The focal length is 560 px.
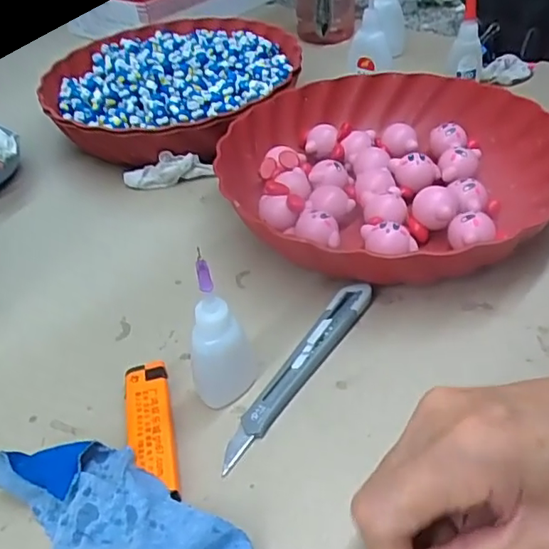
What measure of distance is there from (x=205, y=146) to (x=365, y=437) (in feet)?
0.936

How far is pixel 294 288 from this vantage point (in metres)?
0.367

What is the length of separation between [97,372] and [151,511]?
109mm

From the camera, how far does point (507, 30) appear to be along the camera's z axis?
1.961 feet

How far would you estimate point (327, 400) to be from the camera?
29.8 centimetres

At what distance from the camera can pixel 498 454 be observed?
18.3cm

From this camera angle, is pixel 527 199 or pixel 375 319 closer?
pixel 375 319

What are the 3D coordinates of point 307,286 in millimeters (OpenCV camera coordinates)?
(22, 8, 367)

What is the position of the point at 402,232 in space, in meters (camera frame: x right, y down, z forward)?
(0.081, -0.027, 0.353)

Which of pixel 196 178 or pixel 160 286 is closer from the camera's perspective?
pixel 160 286

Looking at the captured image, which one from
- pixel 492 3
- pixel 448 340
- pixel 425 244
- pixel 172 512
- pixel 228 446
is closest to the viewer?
pixel 172 512

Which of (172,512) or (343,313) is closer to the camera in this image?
(172,512)

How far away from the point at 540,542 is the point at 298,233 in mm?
241

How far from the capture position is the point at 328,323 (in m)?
0.321

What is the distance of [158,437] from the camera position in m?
0.275

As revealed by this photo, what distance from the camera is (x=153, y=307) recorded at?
0.365 m

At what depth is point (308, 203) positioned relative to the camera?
1.293 ft

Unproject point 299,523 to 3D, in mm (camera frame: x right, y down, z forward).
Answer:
(11, 112, 250)

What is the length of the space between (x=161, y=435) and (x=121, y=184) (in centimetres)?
26.6

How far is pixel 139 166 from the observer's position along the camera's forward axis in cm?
48.6

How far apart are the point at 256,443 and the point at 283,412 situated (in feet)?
0.074

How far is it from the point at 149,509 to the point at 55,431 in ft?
0.289

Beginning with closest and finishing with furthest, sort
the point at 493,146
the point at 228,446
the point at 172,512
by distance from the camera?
the point at 172,512 → the point at 228,446 → the point at 493,146
